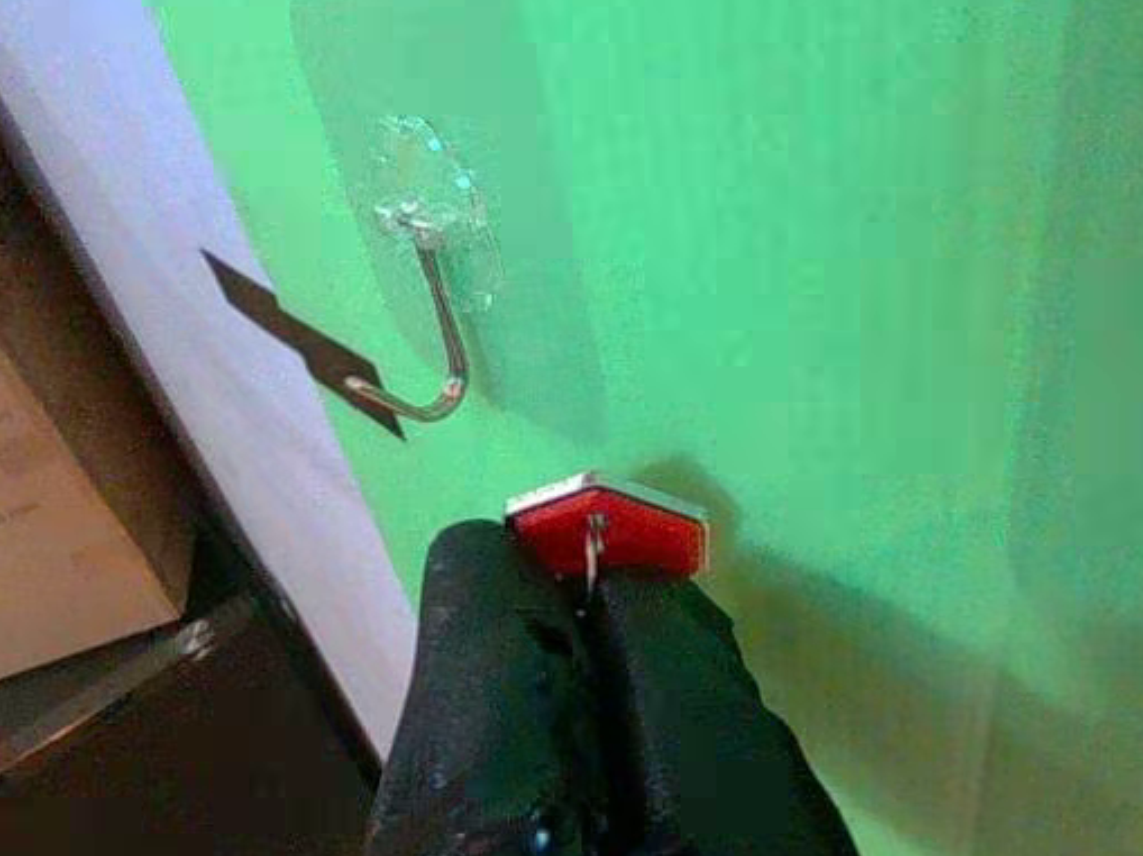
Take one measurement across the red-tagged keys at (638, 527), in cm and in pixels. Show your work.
Physical span ~ 2.1 cm
Edges: (513, 527), (706, 527)
Span in the image = 706 - 513 = 193 px
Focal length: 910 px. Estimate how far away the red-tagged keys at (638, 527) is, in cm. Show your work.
Depth = focal length * physical span / span in the image = 910 * 2.1 / 193 = 9.9 cm
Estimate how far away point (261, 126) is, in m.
0.156
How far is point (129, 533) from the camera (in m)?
0.541
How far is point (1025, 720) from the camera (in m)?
0.080
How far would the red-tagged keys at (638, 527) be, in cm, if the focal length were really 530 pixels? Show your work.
Depth = focal length * physical span / span in the image = 530 * 2.1 / 193 = 5.8 cm
